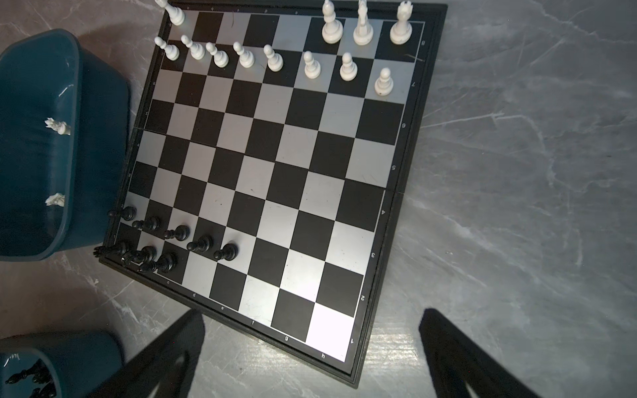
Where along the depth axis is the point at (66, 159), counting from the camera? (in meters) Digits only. 0.33
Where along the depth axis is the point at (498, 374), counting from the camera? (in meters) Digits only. 0.06
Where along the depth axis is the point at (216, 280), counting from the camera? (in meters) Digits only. 0.23
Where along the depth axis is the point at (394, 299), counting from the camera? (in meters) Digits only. 0.20
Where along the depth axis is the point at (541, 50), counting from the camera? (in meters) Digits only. 0.19
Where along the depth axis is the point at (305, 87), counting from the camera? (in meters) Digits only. 0.22
